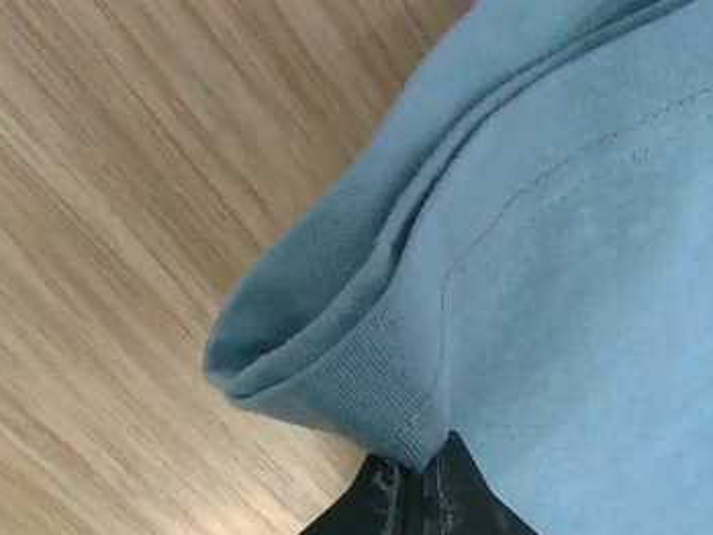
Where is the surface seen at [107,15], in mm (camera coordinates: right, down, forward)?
(-42, -42, 145)

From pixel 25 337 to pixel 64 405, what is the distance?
1.6cm

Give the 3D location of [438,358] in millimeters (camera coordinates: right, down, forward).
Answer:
(16, 17, 150)

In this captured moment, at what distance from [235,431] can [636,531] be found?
0.10 metres

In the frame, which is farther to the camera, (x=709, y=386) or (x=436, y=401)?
(x=709, y=386)

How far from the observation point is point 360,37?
0.15 m

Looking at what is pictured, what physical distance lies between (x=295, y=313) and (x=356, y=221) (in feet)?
0.07

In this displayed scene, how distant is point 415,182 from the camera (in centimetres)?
14.8

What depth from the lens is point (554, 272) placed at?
166 mm

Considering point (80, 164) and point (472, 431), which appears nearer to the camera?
point (80, 164)

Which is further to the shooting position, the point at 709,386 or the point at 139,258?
the point at 709,386

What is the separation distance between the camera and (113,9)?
5.71 inches

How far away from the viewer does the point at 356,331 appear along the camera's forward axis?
0.14m

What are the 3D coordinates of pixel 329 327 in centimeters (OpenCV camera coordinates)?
(-0.4, 1.1, 13.9)

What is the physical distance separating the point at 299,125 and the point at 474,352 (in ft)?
0.19

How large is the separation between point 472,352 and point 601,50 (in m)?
0.06

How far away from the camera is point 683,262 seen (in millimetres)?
172

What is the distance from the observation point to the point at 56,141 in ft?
0.49

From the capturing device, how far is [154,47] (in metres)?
0.15

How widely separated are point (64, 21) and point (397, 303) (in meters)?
0.07

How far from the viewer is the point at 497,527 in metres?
0.09
